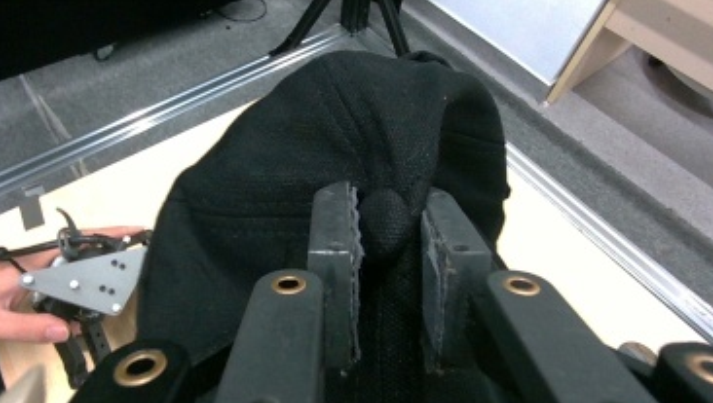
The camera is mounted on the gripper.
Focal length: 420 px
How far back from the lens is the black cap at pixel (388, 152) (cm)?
11.0 centimeters

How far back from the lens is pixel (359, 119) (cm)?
11.8 centimeters

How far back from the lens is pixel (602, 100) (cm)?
159.6 centimeters

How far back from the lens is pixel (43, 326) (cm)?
32.4 centimeters

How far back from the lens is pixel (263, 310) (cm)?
6.5 centimeters

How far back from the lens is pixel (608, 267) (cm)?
51.5 centimeters

